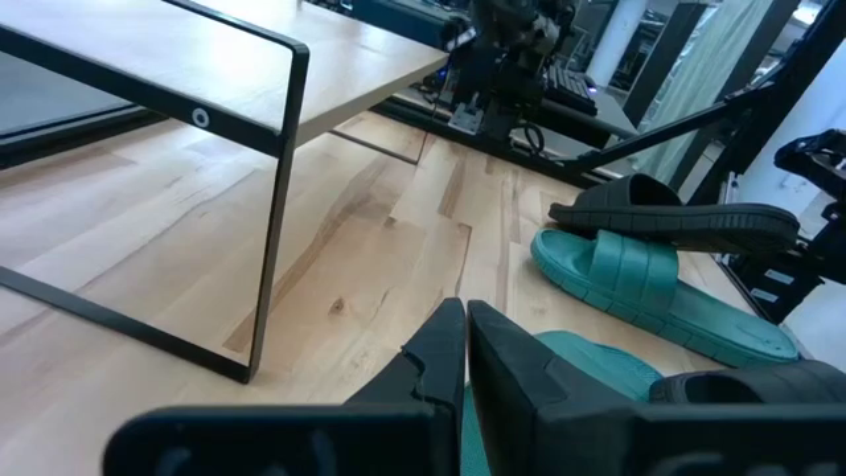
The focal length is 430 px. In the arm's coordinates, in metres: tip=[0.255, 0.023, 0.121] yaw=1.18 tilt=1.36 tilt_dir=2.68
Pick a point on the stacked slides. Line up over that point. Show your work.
Stacked slides: pixel (647, 251)
Where the gripper would land: below the image
Offset right in the image ≈ 0.254 m
Offset up in the image ≈ 0.279 m
Image right, in the arm's axes = (cos(yaw), sin(yaw)) = (cos(1.18), sin(1.18)) = (0.381, 0.925)
Image up, in the arm's axes = (-sin(yaw), cos(yaw)) = (-0.925, 0.381)
Move = offset right × image right + offset up × image up = 0.254 × (0.381, 0.925) + 0.279 × (-0.925, 0.381) = (-0.161, 0.341) m
Target = tip + move = (0.255, 0.023) + (-0.161, 0.341) = (0.094, 0.364) m
Distance to move = √((-0.161)² + 0.341²) = 0.377 m
Lined up before the move (within 0.02 m)? 0.377 ≥ 0.02, so no
